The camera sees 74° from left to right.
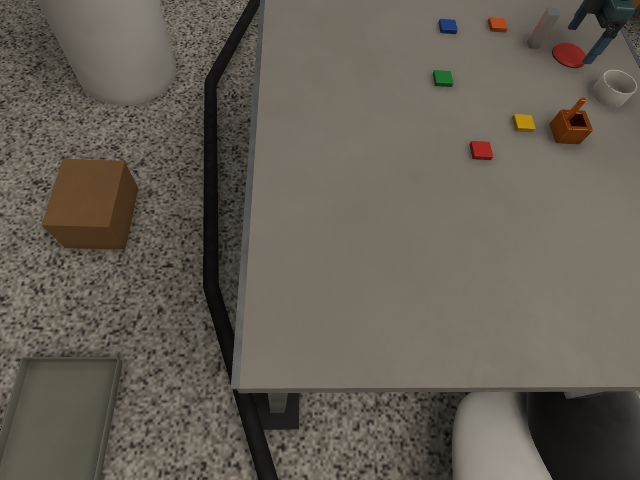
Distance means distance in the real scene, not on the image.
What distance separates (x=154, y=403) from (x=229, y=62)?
159.0cm

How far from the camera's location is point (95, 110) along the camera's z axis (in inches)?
74.90

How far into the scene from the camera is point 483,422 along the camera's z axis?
1219 millimetres

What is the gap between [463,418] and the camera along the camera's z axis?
4.049ft

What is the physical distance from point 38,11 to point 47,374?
1848 millimetres

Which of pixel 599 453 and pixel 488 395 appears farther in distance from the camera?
pixel 488 395

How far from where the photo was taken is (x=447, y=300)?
71.9cm

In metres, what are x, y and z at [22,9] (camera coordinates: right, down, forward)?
(-1.502, -1.164, 2.152)

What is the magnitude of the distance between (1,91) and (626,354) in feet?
7.96

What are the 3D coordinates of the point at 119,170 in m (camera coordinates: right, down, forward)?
(-0.734, -0.255, 1.561)

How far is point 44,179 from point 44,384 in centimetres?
82.1

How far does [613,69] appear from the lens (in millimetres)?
1032

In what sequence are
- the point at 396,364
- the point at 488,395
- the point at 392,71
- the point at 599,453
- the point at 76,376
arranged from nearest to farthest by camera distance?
1. the point at 396,364
2. the point at 392,71
3. the point at 599,453
4. the point at 488,395
5. the point at 76,376

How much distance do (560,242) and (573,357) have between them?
0.701 ft

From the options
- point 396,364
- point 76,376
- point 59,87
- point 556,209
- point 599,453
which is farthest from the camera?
point 59,87

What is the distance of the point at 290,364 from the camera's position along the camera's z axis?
25.51 inches

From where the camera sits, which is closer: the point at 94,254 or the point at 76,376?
the point at 76,376

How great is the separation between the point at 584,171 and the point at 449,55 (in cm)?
39.8

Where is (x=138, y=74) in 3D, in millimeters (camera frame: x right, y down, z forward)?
(-775, -707, 1820)

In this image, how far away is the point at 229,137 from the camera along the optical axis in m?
1.90

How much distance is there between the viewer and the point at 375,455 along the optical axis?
4.499 feet

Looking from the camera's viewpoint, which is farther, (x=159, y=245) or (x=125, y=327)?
(x=159, y=245)

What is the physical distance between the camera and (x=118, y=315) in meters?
1.50
